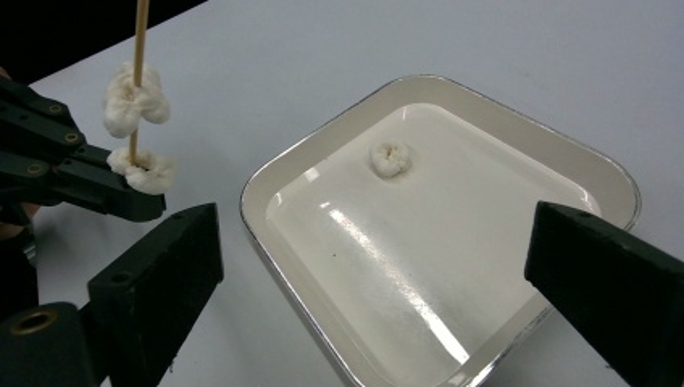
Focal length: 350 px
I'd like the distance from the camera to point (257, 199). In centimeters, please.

Around 19.9 centimeters

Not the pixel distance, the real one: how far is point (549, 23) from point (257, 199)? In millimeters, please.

Around 248 millimeters

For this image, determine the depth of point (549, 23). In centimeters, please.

Around 25.8 centimeters

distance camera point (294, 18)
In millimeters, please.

Around 350 millimeters

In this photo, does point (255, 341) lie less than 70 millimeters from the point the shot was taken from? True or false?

False

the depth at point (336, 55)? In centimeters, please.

Around 29.3 centimeters

